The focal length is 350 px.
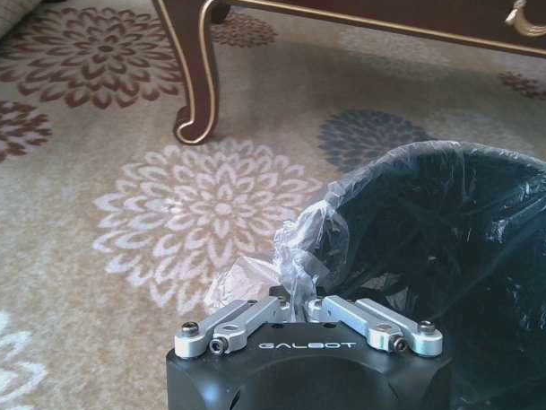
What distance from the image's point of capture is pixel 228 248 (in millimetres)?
627

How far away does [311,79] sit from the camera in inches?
43.43

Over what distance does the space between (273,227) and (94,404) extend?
38.8 cm

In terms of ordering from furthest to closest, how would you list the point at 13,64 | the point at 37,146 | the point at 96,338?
the point at 13,64 → the point at 37,146 → the point at 96,338

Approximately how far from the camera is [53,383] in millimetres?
443

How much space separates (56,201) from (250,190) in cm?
35.7

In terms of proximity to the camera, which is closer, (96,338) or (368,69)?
(96,338)

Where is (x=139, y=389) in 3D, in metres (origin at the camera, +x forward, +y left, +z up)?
(0.455, 0.174, -0.240)

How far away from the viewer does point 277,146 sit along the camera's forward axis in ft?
2.779

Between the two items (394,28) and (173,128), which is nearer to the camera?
(394,28)

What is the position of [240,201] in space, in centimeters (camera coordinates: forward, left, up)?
(70.9, 6.4, 0.7)

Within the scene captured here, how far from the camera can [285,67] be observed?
1125 millimetres

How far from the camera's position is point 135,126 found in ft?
2.663

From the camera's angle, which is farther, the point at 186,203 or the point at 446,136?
the point at 446,136

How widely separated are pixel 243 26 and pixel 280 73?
0.330m

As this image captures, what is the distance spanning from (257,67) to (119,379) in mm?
922

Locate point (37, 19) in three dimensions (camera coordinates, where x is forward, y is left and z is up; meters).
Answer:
(1.058, 0.698, 0.550)

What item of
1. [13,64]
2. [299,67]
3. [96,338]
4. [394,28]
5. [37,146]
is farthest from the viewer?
[299,67]

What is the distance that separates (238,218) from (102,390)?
349 millimetres

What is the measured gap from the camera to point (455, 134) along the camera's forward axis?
3.366ft

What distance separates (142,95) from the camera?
0.894 m

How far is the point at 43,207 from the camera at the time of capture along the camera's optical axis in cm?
62.0

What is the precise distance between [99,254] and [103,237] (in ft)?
0.113
